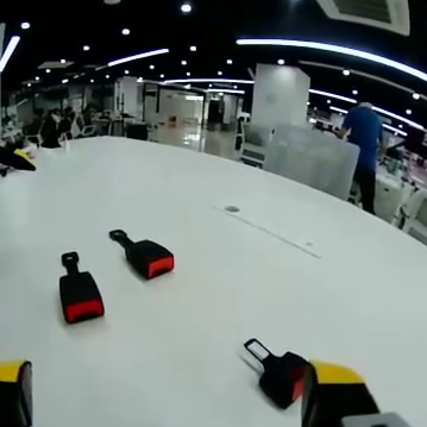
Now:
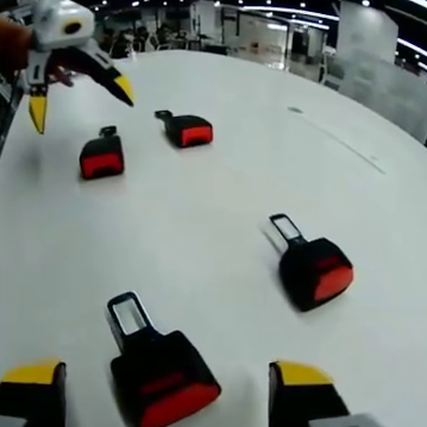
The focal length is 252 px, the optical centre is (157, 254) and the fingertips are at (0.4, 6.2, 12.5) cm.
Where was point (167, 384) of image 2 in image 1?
out of view
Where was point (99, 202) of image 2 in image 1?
[91, 350]
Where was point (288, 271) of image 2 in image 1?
[267, 385]
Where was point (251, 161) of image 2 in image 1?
[210, 284]
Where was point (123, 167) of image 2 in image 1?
[103, 309]
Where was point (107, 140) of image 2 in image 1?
[80, 280]
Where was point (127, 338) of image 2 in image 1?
out of view
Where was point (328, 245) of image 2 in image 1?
[295, 358]
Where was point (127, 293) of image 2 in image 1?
out of view
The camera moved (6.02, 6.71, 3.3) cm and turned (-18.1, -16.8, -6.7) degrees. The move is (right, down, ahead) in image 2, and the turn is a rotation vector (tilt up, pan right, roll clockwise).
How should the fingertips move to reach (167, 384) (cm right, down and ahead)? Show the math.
In image 1: out of view, so can't triangulate
Depth: about 11.0 cm
Right of the camera: about 0.5 cm
Down from the camera: about 6.3 cm
Offset = (right, down, depth) - fingertips = (0.5, 6.3, 11.0) - (0.4, 6.2, 12.5) = (0.1, 0.1, -1.5) cm
If I closed now, would that point be between the fingertips? yes
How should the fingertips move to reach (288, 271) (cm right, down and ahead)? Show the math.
In image 1: (267, 385)
Lens distortion: too large to triangulate
Depth: about 16.6 cm
Right of the camera: about 9.6 cm
Down from the camera: about 1.3 cm
Offset = (right, down, depth) - fingertips = (9.6, 1.3, 16.6) - (0.4, 6.2, 12.5) = (9.2, -4.9, 4.1) cm
If I closed now, would that point be between the fingertips? no
